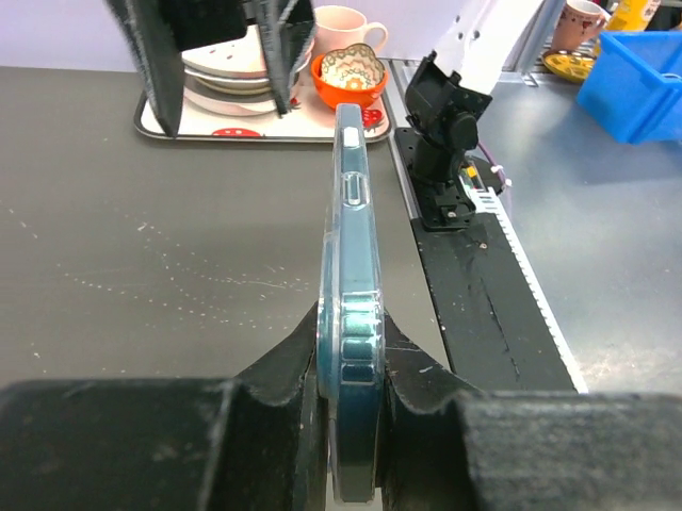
[request] Range to the point at (197, 139)?
[reply] ~558 mm
[request] What's the camera's distance to the point at (416, 154)?
[reply] ~534 mm
[request] Compute the depth of the point at (402, 320) in camera coordinates.
[reply] ~429 mm
[request] What distance is the point at (387, 380) from the camera at?
[reply] ~81 mm
[request] How far apart are the point at (387, 380) and the point at (222, 211) in real space, point to point?
[reply] ~444 mm
[request] If I'm looking through this camera, how far away is the point at (321, 233)?
[reply] ~487 mm
